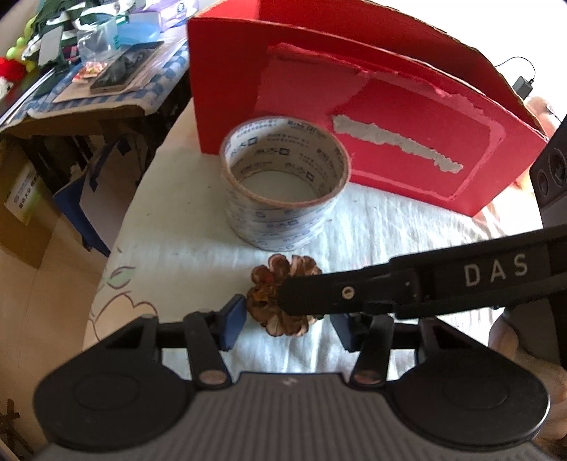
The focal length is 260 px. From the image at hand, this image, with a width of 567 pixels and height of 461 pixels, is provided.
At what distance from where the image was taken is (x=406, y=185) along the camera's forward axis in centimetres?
22.2

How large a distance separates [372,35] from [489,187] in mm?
226

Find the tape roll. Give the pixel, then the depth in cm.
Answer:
[283,188], 21.9 cm

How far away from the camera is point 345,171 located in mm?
163

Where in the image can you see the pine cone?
[280, 301]

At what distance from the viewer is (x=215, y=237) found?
0.193m

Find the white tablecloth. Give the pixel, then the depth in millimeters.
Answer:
[177,255], 182 millimeters

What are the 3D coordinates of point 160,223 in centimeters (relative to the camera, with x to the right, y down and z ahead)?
(-10.5, -0.9, 19.2)

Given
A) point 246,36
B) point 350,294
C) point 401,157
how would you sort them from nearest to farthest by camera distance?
point 350,294 < point 246,36 < point 401,157

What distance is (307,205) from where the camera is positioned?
0.477 ft

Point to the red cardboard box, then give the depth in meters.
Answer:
[407, 117], 0.158 meters

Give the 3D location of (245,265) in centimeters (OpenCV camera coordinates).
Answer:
(-3.3, 2.1, 18.6)

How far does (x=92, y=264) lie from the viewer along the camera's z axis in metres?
0.883

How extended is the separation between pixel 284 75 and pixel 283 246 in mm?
118

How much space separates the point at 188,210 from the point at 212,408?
0.576ft

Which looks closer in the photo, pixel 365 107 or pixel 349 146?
pixel 365 107

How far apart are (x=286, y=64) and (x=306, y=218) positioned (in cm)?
9.8

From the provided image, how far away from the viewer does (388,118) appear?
0.163 m

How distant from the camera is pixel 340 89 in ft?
0.493

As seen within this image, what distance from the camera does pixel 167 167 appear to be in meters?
0.218

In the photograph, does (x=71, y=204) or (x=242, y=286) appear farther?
(x=71, y=204)
